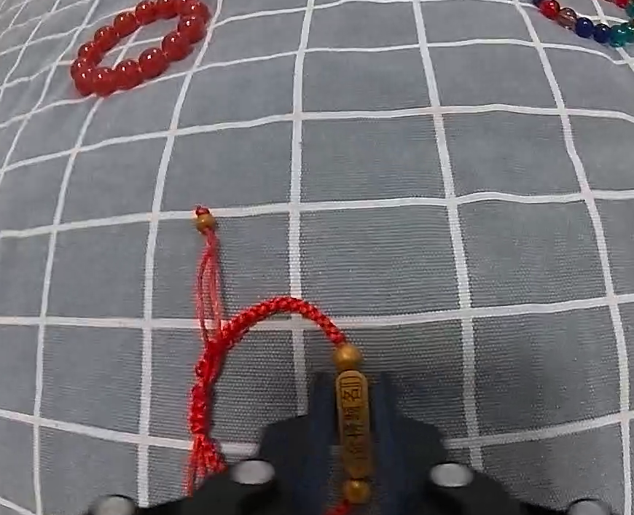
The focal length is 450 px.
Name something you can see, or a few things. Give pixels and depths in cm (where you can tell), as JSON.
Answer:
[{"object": "multicolour bead bracelet", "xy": [589, 0]}, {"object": "red bead bracelet", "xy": [141, 44]}, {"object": "grey checked bedspread", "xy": [491, 131], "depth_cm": 14.4}, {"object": "red cord bracelet", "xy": [265, 364]}]

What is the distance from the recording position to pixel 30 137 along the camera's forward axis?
0.611 feet

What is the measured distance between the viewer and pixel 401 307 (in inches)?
4.99

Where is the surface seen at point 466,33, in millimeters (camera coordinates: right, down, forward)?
(61, -95, 165)

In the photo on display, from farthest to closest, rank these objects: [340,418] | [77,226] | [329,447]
[77,226], [340,418], [329,447]

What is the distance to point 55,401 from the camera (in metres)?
0.13

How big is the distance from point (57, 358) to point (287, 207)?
99mm

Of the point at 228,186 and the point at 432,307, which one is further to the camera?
the point at 228,186

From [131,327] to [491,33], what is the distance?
0.592 feet

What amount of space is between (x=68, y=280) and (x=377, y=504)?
13.1 centimetres

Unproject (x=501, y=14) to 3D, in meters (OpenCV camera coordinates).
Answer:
(0.080, -0.111, 0.169)

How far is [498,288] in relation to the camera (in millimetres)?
124

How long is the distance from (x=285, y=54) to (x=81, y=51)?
0.12 metres

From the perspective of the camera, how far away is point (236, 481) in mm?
73

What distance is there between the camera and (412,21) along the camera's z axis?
17.2cm

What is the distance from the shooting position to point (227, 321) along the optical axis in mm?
133

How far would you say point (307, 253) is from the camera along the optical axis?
0.448ft

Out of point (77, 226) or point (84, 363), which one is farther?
point (77, 226)
